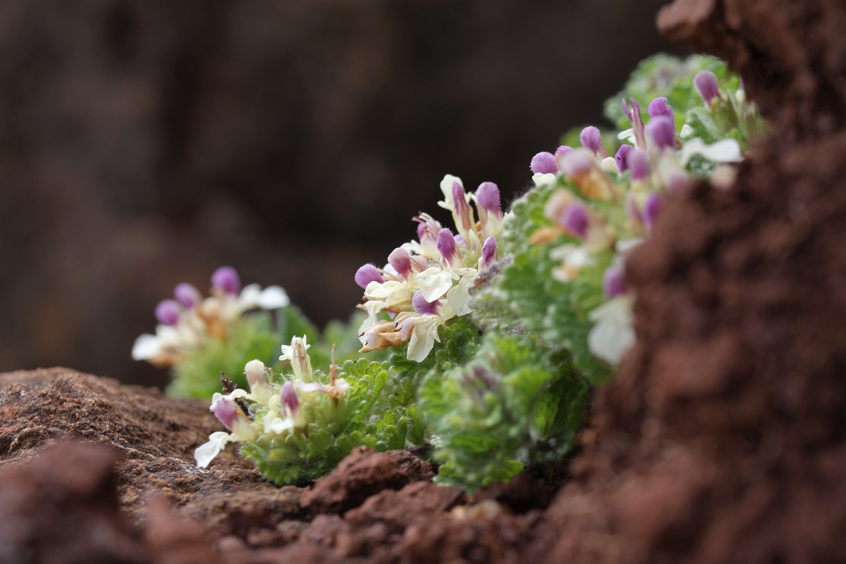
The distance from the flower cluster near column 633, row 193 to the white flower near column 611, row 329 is 1.0 inches.
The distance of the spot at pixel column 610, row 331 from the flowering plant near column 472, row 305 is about 1.8 inches.
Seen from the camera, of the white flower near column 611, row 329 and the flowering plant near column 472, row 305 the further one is the flowering plant.
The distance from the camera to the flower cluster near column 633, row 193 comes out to 7.9 inches.
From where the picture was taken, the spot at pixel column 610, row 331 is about 7.5 inches away.
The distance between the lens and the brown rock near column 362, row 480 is 8.8 inches.
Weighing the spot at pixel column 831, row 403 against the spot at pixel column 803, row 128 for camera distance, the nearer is the spot at pixel column 831, row 403.
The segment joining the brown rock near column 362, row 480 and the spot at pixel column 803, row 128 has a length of 4.0 inches.
